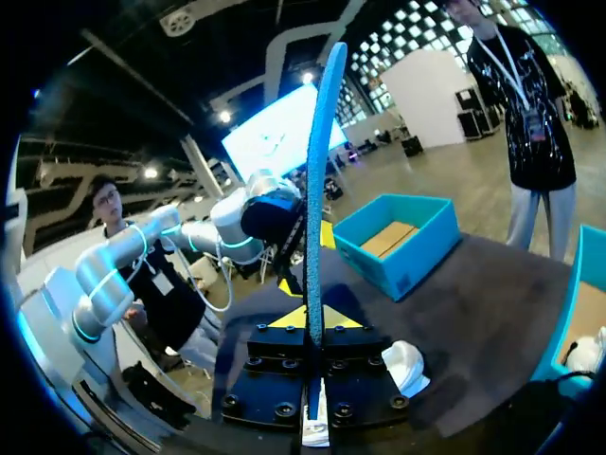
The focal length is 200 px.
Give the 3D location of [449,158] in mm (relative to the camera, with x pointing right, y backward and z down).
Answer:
(2833, -3349, -1582)

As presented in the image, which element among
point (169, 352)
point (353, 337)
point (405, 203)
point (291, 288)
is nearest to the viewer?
point (353, 337)

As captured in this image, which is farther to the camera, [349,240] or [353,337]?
[349,240]

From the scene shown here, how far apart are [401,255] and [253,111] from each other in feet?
21.931

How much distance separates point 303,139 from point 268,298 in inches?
52.73

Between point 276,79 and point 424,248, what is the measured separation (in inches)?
253.24

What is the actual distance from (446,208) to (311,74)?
6737mm

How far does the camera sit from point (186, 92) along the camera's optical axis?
3.278 m

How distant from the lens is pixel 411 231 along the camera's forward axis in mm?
703

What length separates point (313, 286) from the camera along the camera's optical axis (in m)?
0.084

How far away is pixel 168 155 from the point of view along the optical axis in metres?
4.641

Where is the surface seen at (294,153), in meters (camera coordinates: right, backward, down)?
(-0.187, -1.652, -0.703)

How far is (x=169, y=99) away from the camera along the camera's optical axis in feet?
10.166

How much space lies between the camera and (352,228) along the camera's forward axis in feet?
2.620

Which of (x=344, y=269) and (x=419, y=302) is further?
(x=344, y=269)

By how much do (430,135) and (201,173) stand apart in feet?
22.322

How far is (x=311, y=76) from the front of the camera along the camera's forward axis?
494.9 centimetres

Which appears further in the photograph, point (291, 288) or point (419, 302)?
point (419, 302)

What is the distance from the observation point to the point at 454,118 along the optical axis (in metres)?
3.584

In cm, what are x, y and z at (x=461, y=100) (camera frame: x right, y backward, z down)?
(365.7, -314.8, -334.8)

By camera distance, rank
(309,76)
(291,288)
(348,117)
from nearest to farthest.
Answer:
(291,288)
(309,76)
(348,117)

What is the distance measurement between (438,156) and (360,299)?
4617 mm

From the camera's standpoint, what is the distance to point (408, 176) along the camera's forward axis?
11.864 feet
